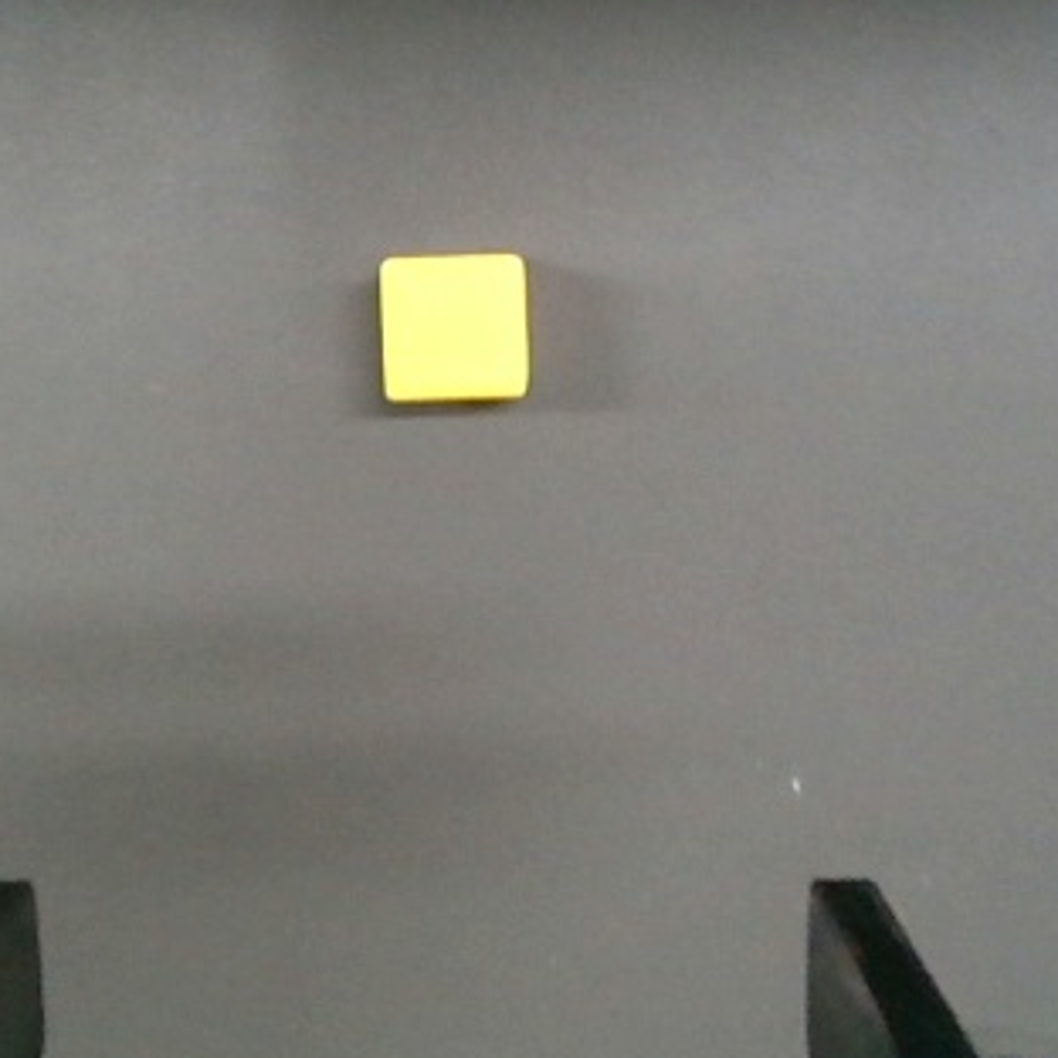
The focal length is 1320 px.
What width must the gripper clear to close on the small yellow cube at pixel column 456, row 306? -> approx. 0.049 meters
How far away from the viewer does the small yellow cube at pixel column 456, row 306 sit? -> approx. 0.456 meters
